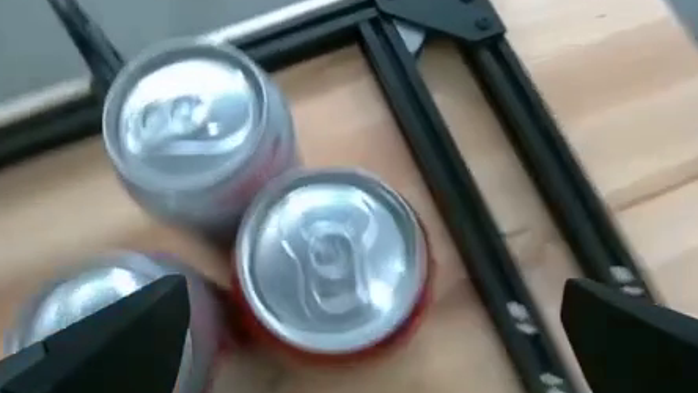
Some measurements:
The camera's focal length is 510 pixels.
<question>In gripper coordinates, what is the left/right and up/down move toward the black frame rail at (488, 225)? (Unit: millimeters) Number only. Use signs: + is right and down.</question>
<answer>(64, 42)</answer>
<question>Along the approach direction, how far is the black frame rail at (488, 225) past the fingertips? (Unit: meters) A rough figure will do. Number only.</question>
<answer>0.14</answer>
